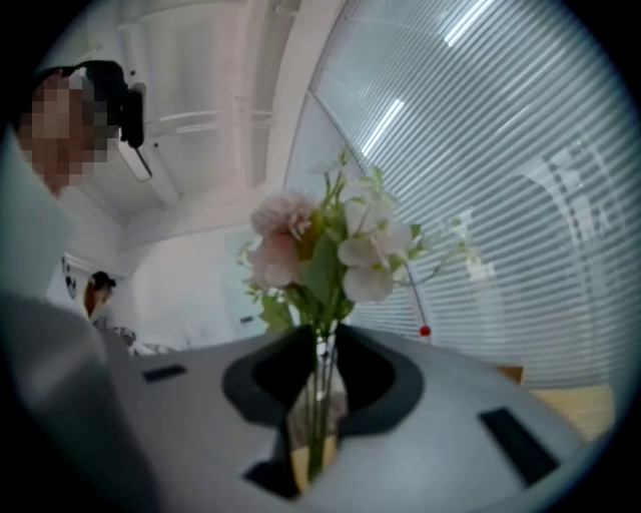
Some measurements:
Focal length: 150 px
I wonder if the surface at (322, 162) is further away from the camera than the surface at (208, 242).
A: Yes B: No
B
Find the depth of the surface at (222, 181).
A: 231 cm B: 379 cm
A
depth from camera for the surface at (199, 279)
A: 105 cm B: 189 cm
B
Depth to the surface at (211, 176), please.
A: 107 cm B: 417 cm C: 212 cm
C
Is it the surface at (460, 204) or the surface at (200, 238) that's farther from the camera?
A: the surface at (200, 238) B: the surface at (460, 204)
A
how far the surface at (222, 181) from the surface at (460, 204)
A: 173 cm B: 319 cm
B
